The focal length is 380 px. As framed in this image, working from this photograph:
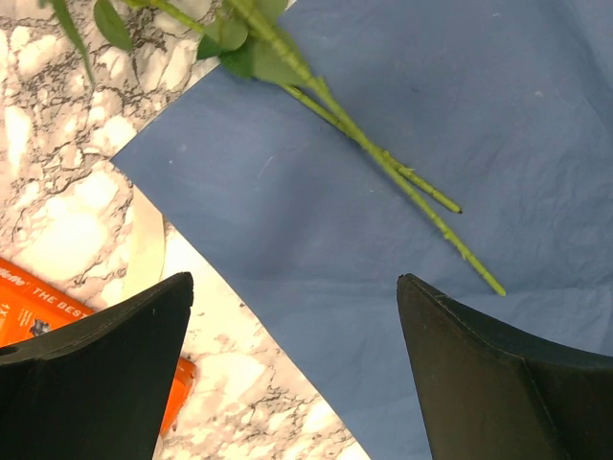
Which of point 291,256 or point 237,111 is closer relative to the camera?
point 237,111

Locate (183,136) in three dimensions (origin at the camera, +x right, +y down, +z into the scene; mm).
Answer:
(-81, -63, 242)

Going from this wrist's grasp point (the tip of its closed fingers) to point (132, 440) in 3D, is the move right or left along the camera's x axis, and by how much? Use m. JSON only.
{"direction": "left", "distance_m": 0.041}

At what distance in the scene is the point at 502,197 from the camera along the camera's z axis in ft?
0.80

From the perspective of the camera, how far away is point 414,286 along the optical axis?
129 mm

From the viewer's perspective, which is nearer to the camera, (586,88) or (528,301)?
(586,88)

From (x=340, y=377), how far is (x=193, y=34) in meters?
0.26

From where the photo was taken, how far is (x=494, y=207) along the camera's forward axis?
0.25 metres

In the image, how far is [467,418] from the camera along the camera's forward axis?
8.6 cm

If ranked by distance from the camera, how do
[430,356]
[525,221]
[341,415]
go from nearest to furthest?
[430,356], [525,221], [341,415]

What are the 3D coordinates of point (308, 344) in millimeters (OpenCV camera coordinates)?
(0, 83, 285)

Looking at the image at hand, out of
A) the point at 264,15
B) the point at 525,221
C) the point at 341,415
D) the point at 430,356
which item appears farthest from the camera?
the point at 341,415

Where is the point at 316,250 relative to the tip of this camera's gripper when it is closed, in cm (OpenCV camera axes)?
(1.2, -0.8, 11.3)

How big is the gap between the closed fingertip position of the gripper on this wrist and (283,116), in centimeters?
12.9

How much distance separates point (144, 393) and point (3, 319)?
23.8 cm

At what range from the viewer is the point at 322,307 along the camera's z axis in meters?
0.28

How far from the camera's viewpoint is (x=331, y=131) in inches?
9.37

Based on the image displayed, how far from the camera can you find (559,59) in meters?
0.22

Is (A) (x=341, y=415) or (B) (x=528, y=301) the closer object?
(B) (x=528, y=301)

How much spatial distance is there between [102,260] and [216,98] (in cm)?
14.8

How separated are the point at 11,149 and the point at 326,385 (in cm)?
28.5

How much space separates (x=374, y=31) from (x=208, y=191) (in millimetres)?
144

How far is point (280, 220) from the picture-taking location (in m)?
0.26

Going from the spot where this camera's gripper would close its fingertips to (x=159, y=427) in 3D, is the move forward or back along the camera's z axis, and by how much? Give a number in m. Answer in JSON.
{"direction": "back", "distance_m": 0.031}

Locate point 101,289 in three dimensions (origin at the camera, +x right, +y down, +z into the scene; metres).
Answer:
(-0.159, 0.042, 0.284)

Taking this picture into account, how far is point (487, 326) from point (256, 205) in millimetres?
186

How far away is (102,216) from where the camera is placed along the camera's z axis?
267mm
